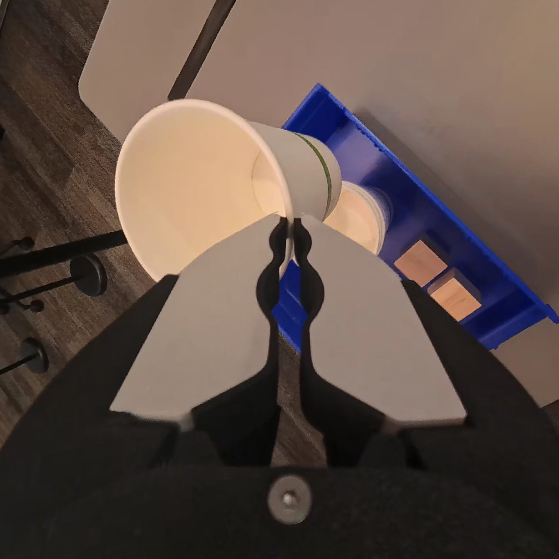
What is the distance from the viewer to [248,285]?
3.65 inches

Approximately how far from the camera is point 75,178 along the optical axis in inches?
69.03

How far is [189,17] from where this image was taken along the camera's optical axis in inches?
17.52

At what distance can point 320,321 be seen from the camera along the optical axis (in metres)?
0.08

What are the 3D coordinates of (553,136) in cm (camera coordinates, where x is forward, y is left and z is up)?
(32.0, -25.8, 13.5)

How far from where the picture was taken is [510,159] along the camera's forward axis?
0.34 meters

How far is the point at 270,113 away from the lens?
17.30 inches

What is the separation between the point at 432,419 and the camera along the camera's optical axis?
2.55 inches

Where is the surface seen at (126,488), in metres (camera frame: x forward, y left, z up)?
(0.054, 0.020, -0.028)

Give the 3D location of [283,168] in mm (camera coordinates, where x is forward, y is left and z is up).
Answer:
(128, -2, 41)

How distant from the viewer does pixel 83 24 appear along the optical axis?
4.755 feet

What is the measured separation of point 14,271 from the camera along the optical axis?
3.155ft
